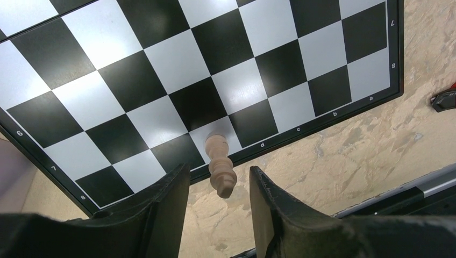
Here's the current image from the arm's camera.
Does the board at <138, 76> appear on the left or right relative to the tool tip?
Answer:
Left.
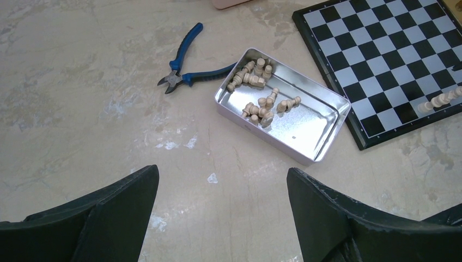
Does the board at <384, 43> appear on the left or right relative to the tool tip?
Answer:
Right.
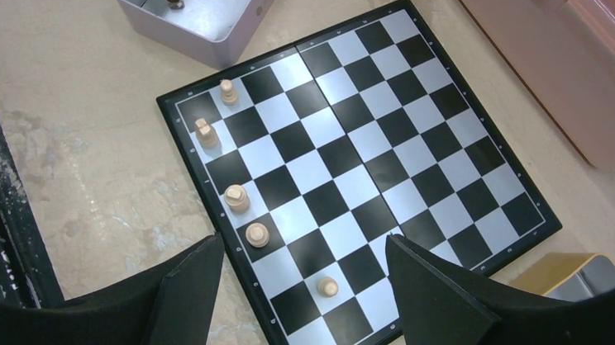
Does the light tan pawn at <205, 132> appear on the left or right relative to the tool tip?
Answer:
Left.
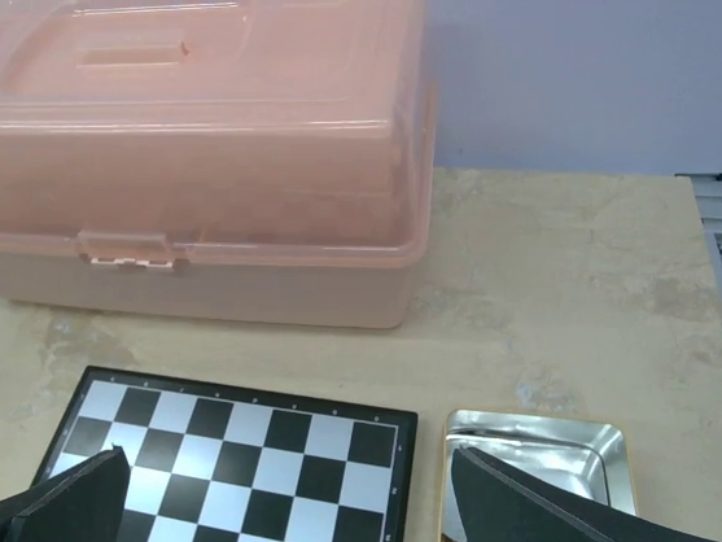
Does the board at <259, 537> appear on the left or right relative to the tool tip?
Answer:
Left.
